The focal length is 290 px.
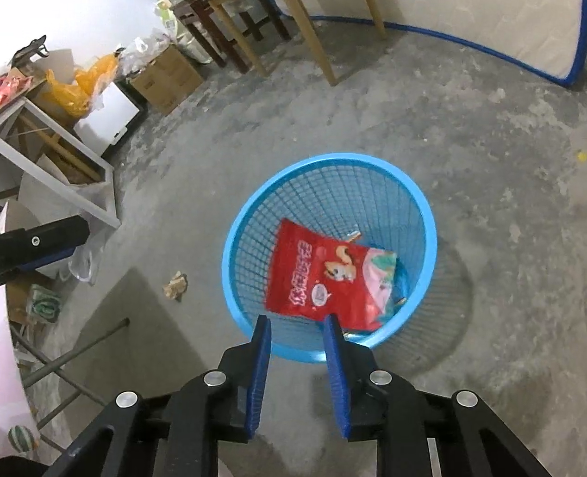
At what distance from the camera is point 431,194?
0.504 meters

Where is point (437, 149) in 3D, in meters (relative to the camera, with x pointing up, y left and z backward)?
(0.196, -0.308, -0.538)

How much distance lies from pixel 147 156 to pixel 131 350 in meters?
0.833

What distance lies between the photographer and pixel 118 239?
36.15 inches

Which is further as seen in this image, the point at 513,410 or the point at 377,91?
the point at 377,91

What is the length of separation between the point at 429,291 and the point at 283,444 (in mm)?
376

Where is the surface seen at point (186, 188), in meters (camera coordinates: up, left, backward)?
(0.161, 0.334, -0.843)

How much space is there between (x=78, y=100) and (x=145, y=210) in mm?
1016

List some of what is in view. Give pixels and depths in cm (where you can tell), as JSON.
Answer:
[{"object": "wastebasket", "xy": [336, 169], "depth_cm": 37.1}, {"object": "scrap", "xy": [176, 285], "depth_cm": 66.6}, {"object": "red snack bag", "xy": [322, 275]}]

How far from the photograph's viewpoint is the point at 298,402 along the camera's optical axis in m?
0.442

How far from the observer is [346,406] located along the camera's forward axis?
0.212 feet

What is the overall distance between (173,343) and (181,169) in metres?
0.581

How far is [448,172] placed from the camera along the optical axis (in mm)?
505

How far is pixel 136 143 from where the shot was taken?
126.5 cm

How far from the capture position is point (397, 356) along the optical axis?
16.24 inches

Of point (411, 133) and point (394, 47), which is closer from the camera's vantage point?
point (411, 133)

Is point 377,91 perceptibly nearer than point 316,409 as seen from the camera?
No

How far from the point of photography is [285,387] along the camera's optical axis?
465mm
